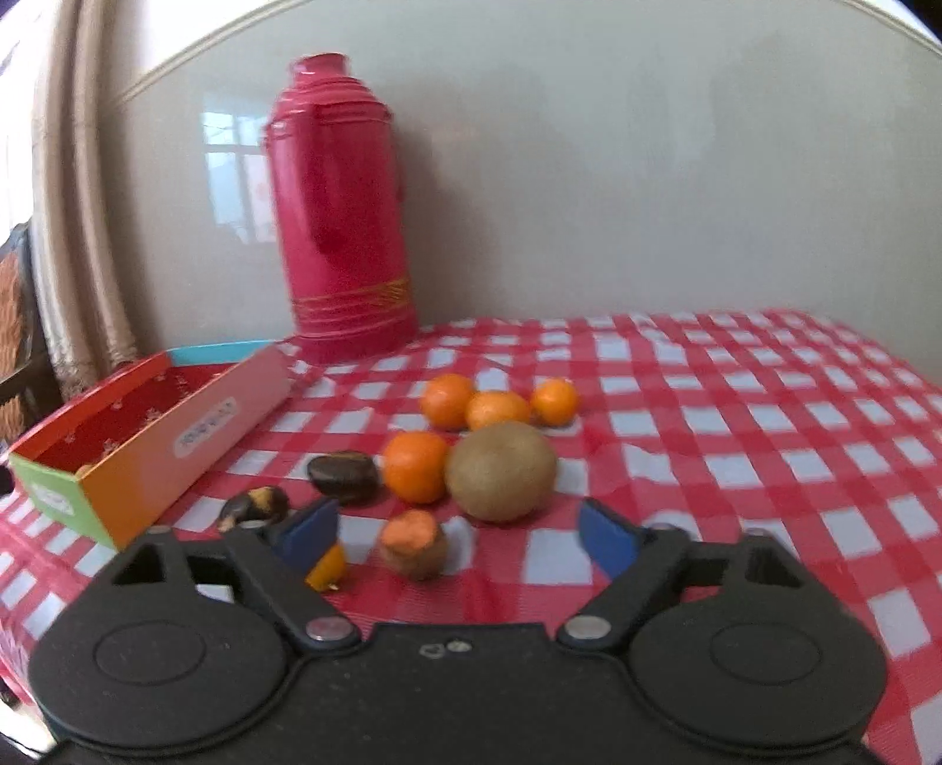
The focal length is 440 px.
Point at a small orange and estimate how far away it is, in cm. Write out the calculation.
Position in the image: (413, 458)
Opposite edges: (382, 464), (444, 469)
Apparent size = sqrt((444 - 382)**2 + (469 - 464)**2) = 62 px
Real size ~ 3.3 cm
Distance = focal length * real size / apparent size = 440 * 3.3 / 62 = 23.4 cm
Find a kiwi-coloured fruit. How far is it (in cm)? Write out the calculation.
Position in the image: (501, 468)
Opposite edges: (453, 496), (551, 447)
Apparent size = sqrt((551 - 453)**2 + (496 - 447)**2) = 110 px
Real size ~ 5.3 cm
Distance = focal length * real size / apparent size = 440 * 5.3 / 110 = 21.2 cm
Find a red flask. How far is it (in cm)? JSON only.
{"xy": [328, 131], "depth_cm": 36.0}
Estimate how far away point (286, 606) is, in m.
0.060
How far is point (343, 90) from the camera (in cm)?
36.5
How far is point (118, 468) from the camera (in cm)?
20.5
